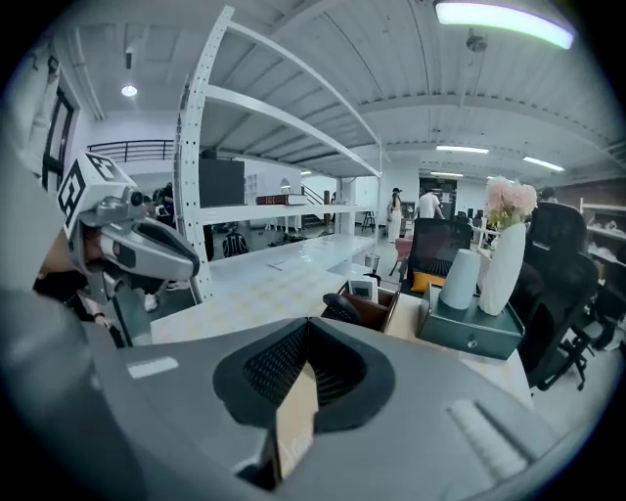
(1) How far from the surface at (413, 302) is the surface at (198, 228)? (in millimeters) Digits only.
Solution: 680
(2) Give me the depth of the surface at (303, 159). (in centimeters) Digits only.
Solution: 121.5
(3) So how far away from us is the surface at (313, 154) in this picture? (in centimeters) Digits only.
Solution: 107.3
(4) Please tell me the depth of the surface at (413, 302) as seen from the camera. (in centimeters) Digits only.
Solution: 37.8
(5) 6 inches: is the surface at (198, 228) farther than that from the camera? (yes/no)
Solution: Yes.
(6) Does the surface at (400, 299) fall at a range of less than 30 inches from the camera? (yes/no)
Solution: Yes.
